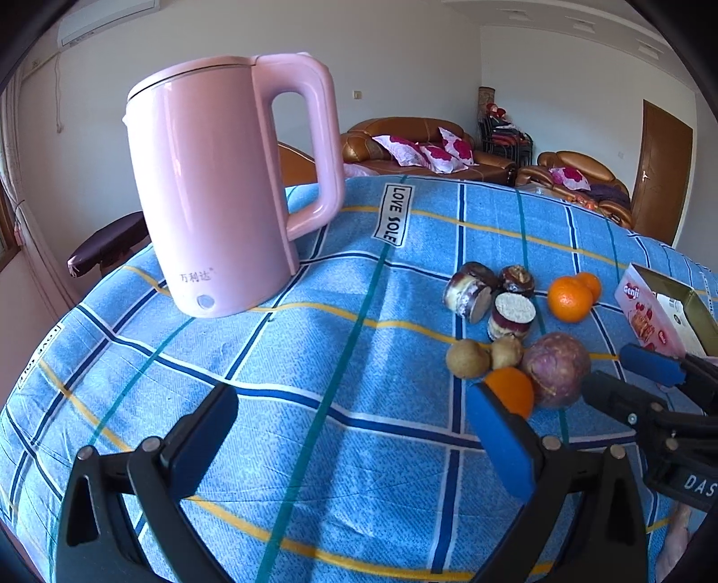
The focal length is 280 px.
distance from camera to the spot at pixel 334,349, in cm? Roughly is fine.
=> 18 centimeters
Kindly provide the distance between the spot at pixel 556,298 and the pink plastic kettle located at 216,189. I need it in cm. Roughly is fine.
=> 29 centimeters
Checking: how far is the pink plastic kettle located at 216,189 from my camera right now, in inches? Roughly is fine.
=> 7 inches
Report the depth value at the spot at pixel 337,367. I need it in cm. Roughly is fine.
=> 17 centimeters
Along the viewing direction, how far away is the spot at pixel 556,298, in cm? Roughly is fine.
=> 19 centimeters
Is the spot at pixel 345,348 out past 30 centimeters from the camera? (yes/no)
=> no
